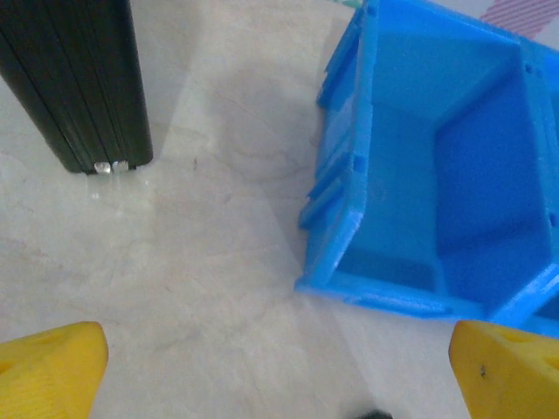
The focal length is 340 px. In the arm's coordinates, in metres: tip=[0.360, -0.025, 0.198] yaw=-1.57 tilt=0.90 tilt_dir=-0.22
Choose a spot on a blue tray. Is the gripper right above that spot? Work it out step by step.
Blue tray: at (430, 217)
Spot straight below the gripper: (212, 353)
Error right in the picture ≈ 0.204 m
Error up in the picture ≈ 0.122 m
Picture right, in the arm's axes = (cos(yaw), sin(yaw)) = (cos(-1.57), sin(-1.57)) = (0.001, -1.000)
Picture up, in the arm's axes = (-sin(yaw), cos(yaw)) = (1.000, 0.001)
Move = error right * picture right + error up * picture up = 0.204 * (0.001, -1.000) + 0.122 * (1.000, 0.001) = (0.122, -0.204) m
Target = tip + move = (0.360, -0.025) + (0.122, -0.204) = (0.482, -0.229) m
Distance to move = sqrt(0.122^2 + (-0.204)^2) = 0.238 m
Lined up (within 0.02 m)? 0.238 >= 0.02, so no
